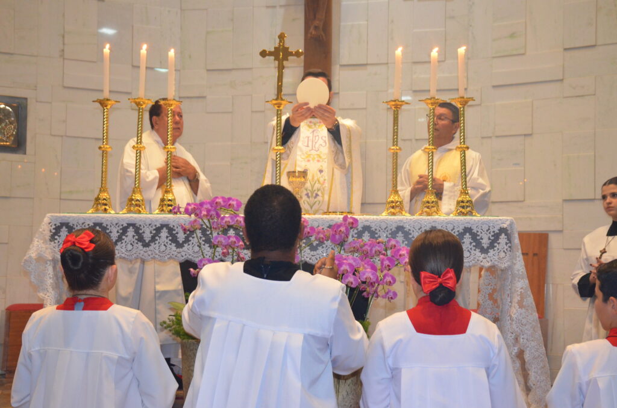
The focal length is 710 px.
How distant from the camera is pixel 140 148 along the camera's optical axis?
455cm

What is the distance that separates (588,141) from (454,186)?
6.62ft

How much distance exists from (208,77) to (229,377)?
5.65 meters

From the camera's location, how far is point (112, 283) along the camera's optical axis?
2.80 meters

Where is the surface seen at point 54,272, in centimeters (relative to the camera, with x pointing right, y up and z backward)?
(-151, -41, -420)

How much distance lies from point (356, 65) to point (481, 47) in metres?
1.27

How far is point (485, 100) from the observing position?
6.94 m

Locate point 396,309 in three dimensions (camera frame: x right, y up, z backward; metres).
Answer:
(0.77, -0.92, -6.16)

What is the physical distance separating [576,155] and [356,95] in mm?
2233

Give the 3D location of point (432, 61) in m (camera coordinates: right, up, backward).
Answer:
(0.76, 0.87, -4.31)

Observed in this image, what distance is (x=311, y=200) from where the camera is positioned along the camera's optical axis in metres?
5.48

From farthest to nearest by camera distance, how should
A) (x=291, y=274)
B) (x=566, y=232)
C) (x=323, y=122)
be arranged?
1. (x=566, y=232)
2. (x=323, y=122)
3. (x=291, y=274)

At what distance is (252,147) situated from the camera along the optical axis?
7480mm

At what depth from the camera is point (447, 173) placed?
6016mm

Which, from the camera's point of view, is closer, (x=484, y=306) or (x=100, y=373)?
(x=100, y=373)

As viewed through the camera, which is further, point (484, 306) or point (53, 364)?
point (484, 306)

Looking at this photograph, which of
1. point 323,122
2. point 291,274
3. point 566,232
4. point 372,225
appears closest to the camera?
point 291,274

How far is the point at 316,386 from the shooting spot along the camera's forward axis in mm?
2363

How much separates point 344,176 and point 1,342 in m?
3.60

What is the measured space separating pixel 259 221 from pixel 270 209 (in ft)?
0.19

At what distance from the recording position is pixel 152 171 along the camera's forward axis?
5379mm

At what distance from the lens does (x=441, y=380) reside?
8.05 ft

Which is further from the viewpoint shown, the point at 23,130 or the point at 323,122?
the point at 23,130
